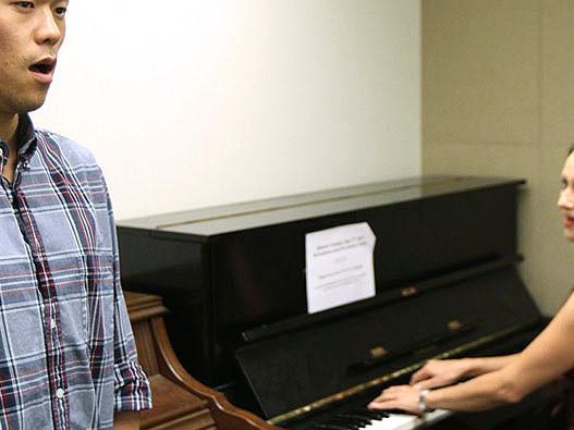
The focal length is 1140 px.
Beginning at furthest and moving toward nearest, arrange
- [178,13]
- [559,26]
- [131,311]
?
1. [559,26]
2. [178,13]
3. [131,311]

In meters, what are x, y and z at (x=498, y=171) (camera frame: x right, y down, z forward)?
(0.80, -0.17, 4.33)

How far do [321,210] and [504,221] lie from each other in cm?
102

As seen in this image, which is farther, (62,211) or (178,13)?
(178,13)

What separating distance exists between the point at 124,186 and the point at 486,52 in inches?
66.4

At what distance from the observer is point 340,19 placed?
13.2 ft

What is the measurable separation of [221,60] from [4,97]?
222cm

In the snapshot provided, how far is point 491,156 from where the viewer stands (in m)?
4.34

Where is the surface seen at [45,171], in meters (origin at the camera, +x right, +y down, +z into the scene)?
(-0.32, -0.06, 1.47)

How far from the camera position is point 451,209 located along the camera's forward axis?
3.86 metres

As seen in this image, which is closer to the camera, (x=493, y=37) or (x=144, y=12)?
(x=144, y=12)

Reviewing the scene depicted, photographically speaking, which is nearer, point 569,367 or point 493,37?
point 569,367

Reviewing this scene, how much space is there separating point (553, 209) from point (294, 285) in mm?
1396

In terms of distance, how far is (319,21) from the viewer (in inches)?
155

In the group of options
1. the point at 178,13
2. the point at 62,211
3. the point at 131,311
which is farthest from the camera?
the point at 178,13

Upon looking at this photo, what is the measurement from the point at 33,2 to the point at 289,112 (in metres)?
2.49

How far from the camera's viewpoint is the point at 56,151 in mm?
1527

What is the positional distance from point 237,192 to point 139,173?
451 millimetres

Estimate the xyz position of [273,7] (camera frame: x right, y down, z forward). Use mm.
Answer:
(-43, -686, 3733)

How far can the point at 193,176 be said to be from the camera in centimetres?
349

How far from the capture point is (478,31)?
170 inches

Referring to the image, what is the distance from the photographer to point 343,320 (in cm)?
339

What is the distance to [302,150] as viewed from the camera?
12.8 ft
